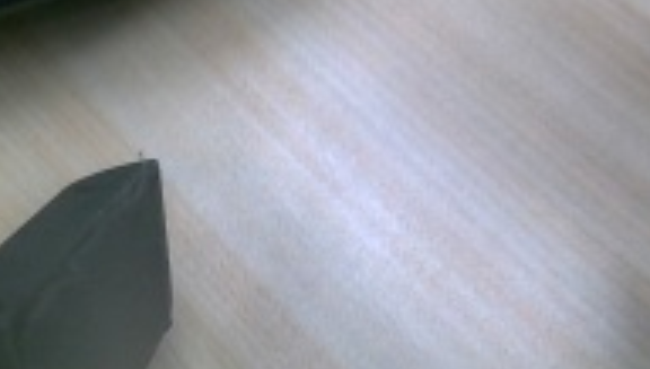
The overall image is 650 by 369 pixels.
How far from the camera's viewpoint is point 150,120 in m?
0.131

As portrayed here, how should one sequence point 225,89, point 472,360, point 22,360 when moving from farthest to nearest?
1. point 225,89
2. point 472,360
3. point 22,360

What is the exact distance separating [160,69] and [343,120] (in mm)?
35

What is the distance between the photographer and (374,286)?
117mm

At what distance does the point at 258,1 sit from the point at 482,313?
0.071 m

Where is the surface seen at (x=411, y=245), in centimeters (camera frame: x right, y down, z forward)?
(1.4, 1.0, 12.0)

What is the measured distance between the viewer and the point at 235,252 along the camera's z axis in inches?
4.75

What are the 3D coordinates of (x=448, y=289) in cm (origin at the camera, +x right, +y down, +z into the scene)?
(2.0, 1.7, 11.7)

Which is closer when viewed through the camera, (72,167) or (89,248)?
(89,248)

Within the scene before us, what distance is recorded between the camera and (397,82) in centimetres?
13.2

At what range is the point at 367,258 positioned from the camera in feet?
0.391

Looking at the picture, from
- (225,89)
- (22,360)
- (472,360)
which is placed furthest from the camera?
(225,89)

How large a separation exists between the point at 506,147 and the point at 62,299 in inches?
3.17

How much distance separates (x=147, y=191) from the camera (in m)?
0.091

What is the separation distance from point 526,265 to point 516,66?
0.125 feet

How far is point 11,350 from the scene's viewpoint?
6.3cm

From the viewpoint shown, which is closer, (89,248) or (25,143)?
(89,248)

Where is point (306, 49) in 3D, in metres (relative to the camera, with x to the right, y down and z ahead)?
(-0.003, -0.025, 0.136)

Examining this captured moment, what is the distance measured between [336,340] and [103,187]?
0.045 meters

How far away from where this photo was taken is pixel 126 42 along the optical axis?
13.8cm

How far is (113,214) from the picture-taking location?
0.269 ft

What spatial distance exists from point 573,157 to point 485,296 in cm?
3.0

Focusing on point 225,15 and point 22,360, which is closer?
point 22,360
